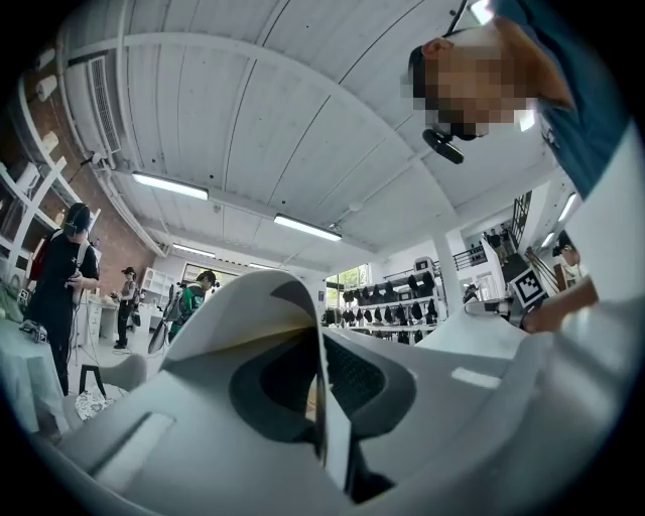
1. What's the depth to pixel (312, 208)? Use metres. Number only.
2.335
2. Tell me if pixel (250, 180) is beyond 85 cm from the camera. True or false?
true
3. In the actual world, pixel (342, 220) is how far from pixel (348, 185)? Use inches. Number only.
28.6
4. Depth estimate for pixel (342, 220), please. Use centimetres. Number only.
256.0
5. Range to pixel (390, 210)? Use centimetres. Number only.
225.7
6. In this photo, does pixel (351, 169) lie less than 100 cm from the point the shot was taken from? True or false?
false
